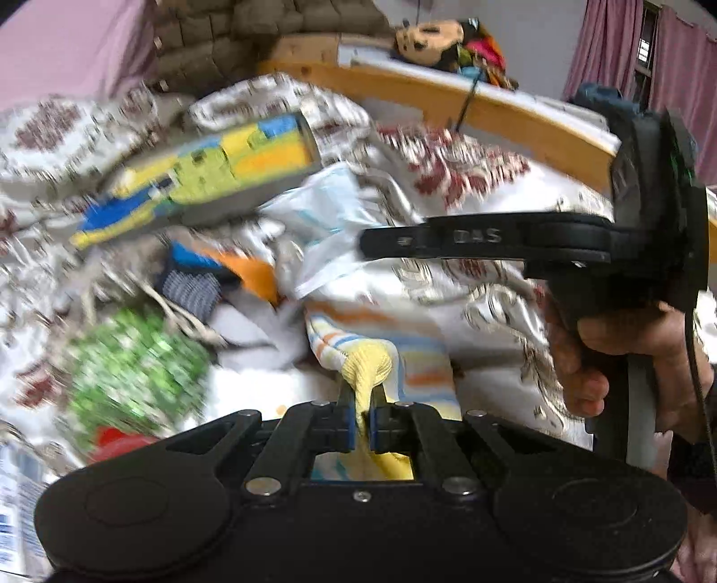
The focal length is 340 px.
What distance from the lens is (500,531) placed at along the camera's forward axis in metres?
0.045

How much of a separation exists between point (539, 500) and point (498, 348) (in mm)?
251

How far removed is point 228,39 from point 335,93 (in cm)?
34.5

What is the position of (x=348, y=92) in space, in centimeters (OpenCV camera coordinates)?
(-2.9, -40.8, 54.2)

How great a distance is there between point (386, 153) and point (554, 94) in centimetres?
254.4

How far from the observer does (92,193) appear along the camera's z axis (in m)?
0.427

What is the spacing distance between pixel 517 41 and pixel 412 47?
2.316 meters

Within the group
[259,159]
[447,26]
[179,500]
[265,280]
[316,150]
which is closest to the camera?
[179,500]

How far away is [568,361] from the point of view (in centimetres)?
13.8

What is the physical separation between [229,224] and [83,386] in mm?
274

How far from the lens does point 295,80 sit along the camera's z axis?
1.809 feet

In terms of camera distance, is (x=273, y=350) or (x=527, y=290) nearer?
(x=273, y=350)

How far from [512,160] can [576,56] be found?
2.488 metres

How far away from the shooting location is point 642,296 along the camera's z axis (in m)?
0.105

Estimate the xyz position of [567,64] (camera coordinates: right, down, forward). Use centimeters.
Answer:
(155.6, -185.4, 167.6)

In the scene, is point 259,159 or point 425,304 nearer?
point 425,304

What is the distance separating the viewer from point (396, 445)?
0.328ft

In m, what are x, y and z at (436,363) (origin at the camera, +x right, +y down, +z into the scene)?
(0.060, 0.046, 0.267)

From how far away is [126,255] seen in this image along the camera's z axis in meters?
0.219

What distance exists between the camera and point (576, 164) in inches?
14.52

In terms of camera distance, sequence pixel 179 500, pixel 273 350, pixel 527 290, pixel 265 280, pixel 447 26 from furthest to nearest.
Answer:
pixel 447 26 → pixel 527 290 → pixel 265 280 → pixel 273 350 → pixel 179 500

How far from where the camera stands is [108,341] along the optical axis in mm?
206

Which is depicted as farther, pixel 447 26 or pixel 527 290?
pixel 447 26
